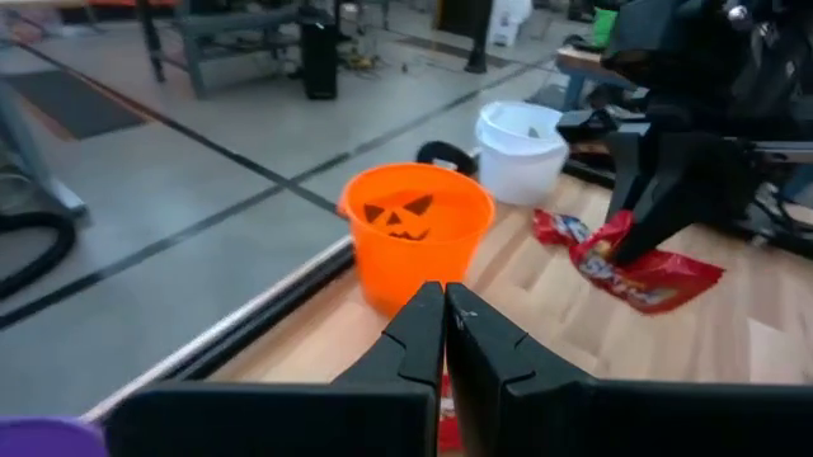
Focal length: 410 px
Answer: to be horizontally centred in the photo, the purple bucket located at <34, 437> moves right.
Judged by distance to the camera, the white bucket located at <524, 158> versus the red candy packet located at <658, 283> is farther.
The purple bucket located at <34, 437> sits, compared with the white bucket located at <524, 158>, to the left in the photo.
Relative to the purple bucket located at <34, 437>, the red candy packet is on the right in the image.
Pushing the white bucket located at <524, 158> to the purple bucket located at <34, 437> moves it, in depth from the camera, closer
